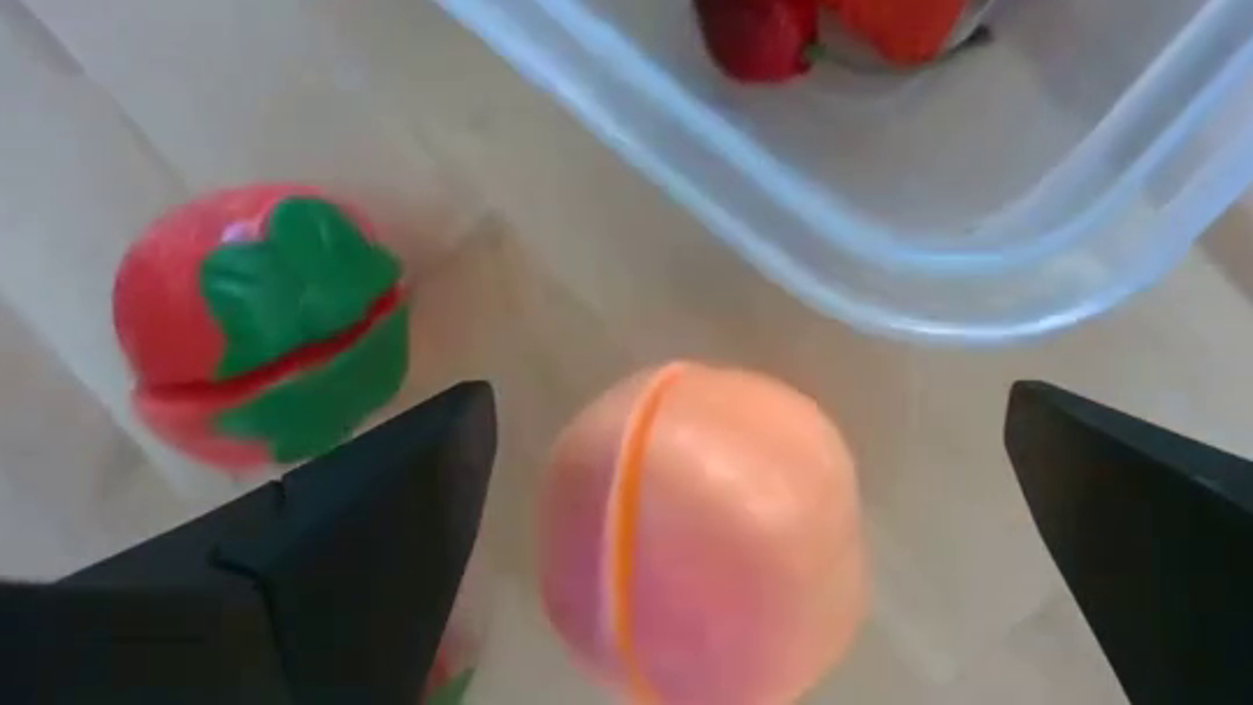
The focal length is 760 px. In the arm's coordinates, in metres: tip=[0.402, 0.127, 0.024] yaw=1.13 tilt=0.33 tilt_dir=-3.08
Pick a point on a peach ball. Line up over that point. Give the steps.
Peach ball: pixel (704, 532)
Spot straight below the gripper: (774, 411)
Gap right in the image: about -0.008 m
Gap up in the image: about -0.015 m
Image right, in the arm's axes = (cos(yaw), sin(yaw)) = (cos(1.13), sin(1.13)) = (0.427, 0.904)
Image up, in the arm's axes = (-sin(yaw), cos(yaw)) = (-0.904, 0.427)
Move = gap right * image right + gap up * image up = -0.008 * (0.427, 0.904) + (-0.015) * (-0.904, 0.427) = (0.010, -0.014) m
Goal = tip + move = (0.402, 0.127) + (0.010, -0.014) = (0.412, 0.113) m
Distance to move = sqrt(0.010^2 + (-0.014)^2) = 0.017 m
Lined up before the move (within 0.02 m)? 0.017 < 0.02, so yes
